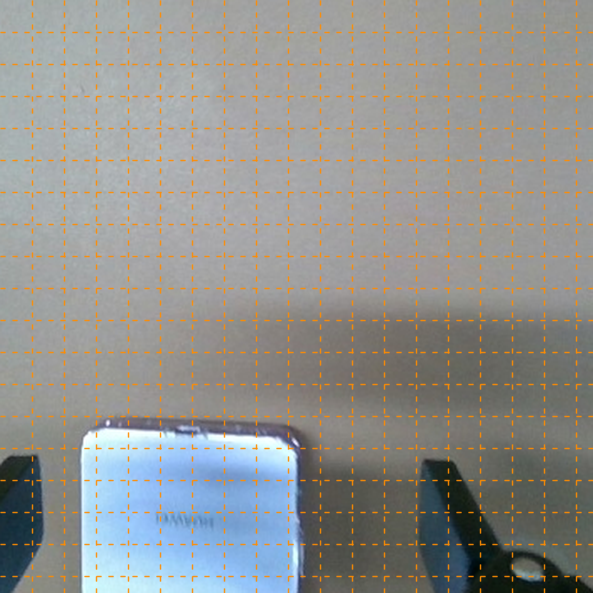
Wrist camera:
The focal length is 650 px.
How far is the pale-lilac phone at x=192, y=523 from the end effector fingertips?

about 6.8 cm

